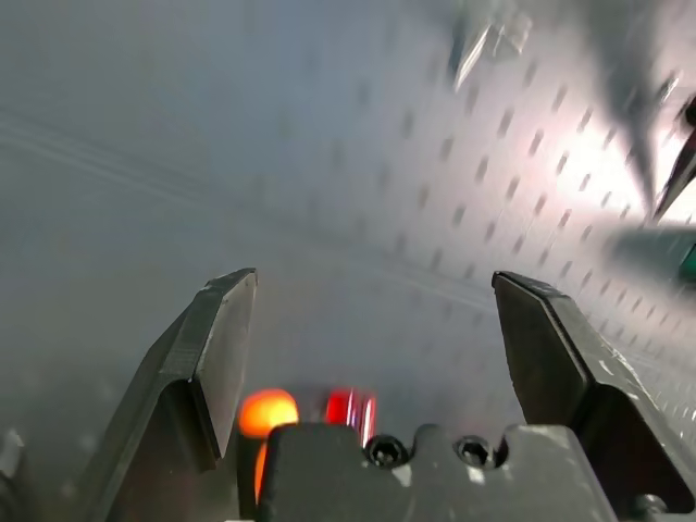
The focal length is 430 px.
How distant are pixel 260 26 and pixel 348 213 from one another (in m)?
0.08

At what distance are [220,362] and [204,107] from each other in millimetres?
100

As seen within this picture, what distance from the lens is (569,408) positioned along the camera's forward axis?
83 millimetres

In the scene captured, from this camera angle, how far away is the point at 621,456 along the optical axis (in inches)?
2.91

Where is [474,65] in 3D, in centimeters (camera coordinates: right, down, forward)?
(5.7, -8.7, 19.0)

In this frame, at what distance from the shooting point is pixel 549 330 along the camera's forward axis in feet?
0.31

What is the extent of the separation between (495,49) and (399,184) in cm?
7.4

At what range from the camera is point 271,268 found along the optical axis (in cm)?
18.3

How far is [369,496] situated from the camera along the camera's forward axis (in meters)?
0.06

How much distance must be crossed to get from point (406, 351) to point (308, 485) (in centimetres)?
18.4

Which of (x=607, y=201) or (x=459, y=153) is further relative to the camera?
(x=607, y=201)

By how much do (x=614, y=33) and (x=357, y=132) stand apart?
0.494 feet

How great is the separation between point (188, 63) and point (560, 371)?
14.4cm

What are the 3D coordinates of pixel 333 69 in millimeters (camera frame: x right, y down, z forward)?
(-5, -74, 165)

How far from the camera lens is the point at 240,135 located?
0.16 meters

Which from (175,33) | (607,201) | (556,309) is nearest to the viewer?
(556,309)

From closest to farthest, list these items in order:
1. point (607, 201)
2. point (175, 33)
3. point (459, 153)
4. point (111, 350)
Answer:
point (175, 33), point (111, 350), point (459, 153), point (607, 201)

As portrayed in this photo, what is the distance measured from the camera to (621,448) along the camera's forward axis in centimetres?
7.4

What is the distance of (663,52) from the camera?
0.773 ft

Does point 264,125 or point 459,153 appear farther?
point 459,153

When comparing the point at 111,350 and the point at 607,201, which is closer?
the point at 111,350

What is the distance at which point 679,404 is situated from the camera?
0.41m

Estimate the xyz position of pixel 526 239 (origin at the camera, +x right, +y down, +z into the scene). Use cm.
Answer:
(10.3, -1.3, 24.4)
